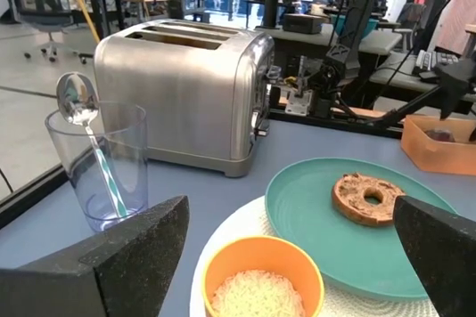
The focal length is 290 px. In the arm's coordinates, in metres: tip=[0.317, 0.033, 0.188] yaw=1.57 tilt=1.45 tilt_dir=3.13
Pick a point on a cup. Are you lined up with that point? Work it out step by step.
Cup: at (114, 118)
Going straight down, the gripper lands: below the image
Error right in the image ≈ -0.178 m
Error up in the image ≈ 0.222 m
Image right, in the arm's axes = (cos(yaw), sin(yaw)) = (cos(1.57), sin(1.57)) = (0.001, 1.000)
Image up, in the arm's axes = (-sin(yaw), cos(yaw)) = (-1.000, 0.001)
Move = error right × image right + error up × image up = -0.178 × (0.001, 1.000) + 0.222 × (-1.000, 0.001) = (-0.222, -0.178) m
New position = tip + move = (0.317, 0.033) + (-0.222, -0.178) = (0.095, -0.145) m
Distance to move = √((-0.222)² + (-0.178)²) = 0.285 m
Lined up (within 0.02 m)? 0.285 ≥ 0.02, so no
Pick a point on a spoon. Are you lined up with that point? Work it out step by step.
Spoon: at (77, 94)
Going straight down, the gripper lands: below the image
Error right in the image ≈ -0.190 m
Error up in the image ≈ 0.182 m
Image right, in the arm's axes = (cos(yaw), sin(yaw)) = (cos(1.57), sin(1.57)) = (0.001, 1.000)
Image up, in the arm's axes = (-sin(yaw), cos(yaw)) = (-1.000, 0.001)
Move = error right × image right + error up × image up = -0.190 × (0.001, 1.000) + 0.182 × (-1.000, 0.001) = (-0.182, -0.190) m
New position = tip + move = (0.317, 0.033) + (-0.182, -0.190) = (0.135, -0.157) m
Distance to move = √((-0.182)² + (-0.190)²) = 0.263 m
Lined up (within 0.02 m)? 0.263 ≥ 0.02, so no
